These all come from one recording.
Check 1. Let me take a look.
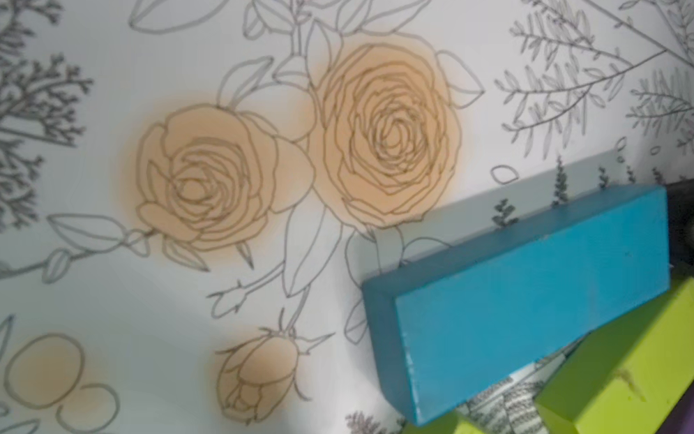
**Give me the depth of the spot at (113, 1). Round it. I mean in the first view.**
about 8 cm

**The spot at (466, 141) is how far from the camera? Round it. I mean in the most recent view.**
about 12 cm

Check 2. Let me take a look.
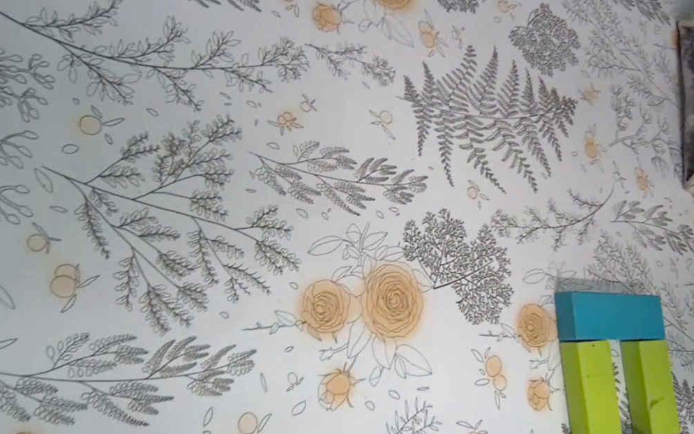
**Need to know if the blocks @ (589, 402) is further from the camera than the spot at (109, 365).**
yes

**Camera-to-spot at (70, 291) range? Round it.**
about 20 cm

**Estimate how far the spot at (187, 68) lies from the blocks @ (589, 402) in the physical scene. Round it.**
about 30 cm

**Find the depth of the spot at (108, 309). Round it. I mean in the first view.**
about 8 cm

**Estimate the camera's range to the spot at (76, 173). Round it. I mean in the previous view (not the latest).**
about 8 cm

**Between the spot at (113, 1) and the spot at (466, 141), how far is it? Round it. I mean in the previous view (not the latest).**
about 8 cm

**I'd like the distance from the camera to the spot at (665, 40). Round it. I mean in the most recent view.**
about 44 cm

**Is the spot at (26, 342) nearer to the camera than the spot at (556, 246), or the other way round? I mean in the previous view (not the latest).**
the spot at (26, 342)

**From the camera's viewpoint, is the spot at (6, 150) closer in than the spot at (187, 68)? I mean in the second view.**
yes

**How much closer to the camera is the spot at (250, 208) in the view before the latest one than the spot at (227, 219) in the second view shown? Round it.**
14 cm

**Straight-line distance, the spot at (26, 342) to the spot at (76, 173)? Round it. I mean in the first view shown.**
about 3 cm

